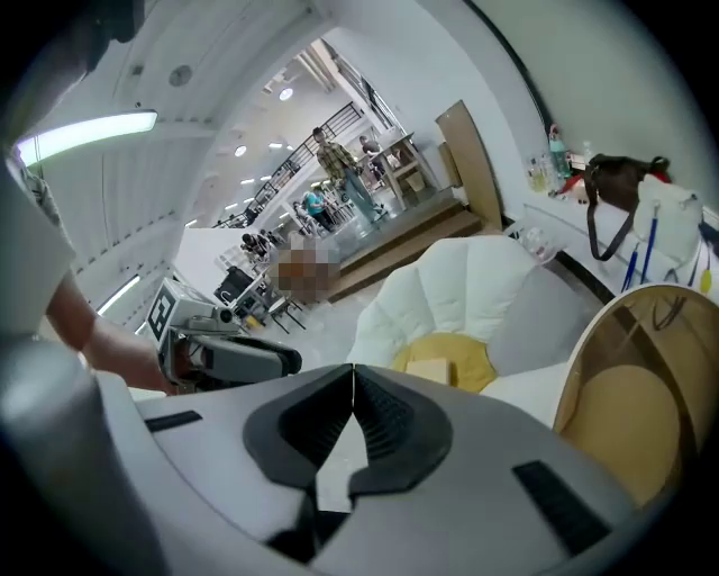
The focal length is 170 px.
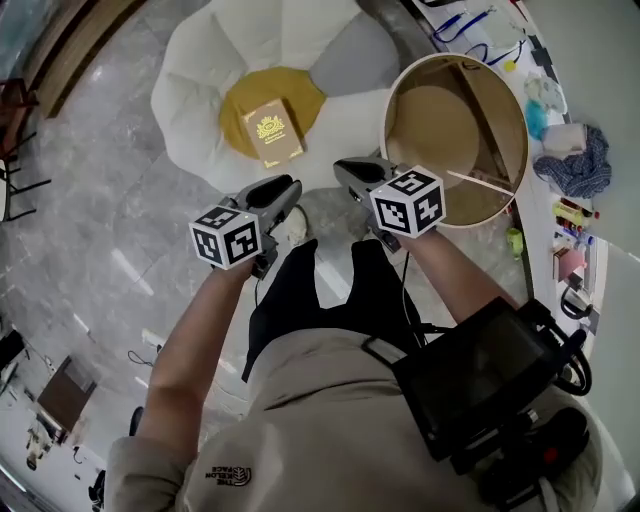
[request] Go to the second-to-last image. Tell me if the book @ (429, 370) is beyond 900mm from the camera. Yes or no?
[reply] no
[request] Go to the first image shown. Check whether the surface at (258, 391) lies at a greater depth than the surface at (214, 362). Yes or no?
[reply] no
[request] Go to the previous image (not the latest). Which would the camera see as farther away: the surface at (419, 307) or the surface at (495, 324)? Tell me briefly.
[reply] The surface at (419, 307), by depth.
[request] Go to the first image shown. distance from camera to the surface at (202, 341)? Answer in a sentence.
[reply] It's 126mm away.
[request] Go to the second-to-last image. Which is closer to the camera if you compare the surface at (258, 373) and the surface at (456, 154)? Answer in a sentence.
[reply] The surface at (258, 373) is the nearer one.
